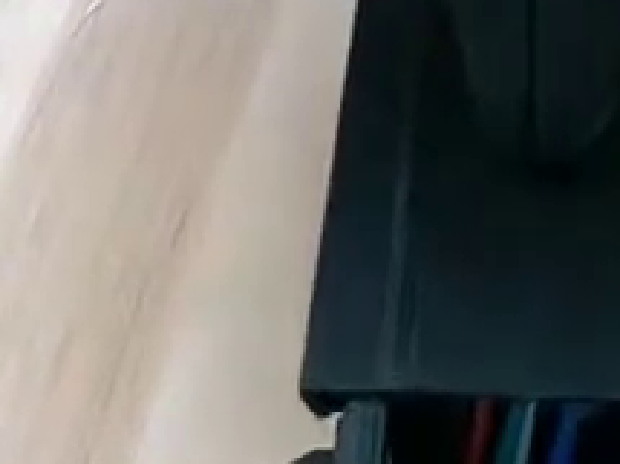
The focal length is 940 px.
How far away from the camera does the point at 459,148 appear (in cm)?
9.9

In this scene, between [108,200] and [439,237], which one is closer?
[439,237]

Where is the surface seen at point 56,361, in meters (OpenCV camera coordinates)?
(-0.039, 0.021, 0.158)

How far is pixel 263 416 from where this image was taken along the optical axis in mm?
140

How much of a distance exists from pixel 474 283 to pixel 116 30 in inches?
4.72

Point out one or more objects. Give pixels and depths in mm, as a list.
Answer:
- flat black cover (575, 188): 93 mm

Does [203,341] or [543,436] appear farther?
[203,341]

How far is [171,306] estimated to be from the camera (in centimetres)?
15.6

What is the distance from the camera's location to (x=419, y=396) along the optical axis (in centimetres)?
8.7

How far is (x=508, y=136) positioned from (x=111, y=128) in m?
0.100

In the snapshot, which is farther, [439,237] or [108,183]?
[108,183]

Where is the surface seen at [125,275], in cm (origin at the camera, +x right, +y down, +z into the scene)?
(-2.9, 0.8, 16.2)

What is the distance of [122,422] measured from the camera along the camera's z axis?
0.486 feet

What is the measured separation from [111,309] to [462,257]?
0.082 metres

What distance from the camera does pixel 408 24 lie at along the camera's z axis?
0.359ft

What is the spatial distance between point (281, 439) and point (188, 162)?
5.5 centimetres

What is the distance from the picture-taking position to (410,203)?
0.097 metres

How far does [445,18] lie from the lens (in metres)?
0.109
